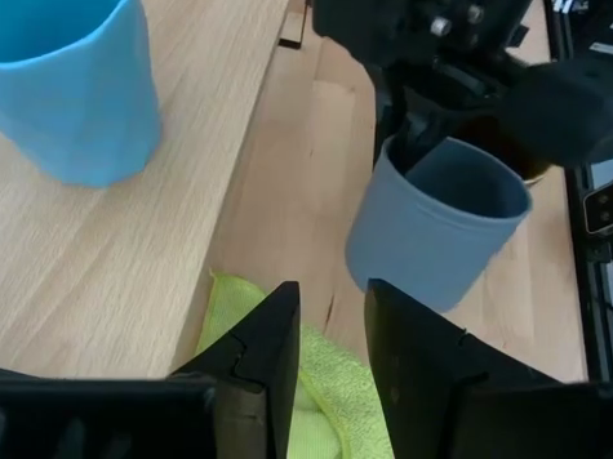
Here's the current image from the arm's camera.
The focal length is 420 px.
Suppose the right side of the image were blacked out. Would the light blue mug seen at (40, 71) be hidden?
Answer: No.
If someone accidentally deleted half the image and the light blue mug seen at (40, 71) survived, which half went, right or left?
Answer: Right.
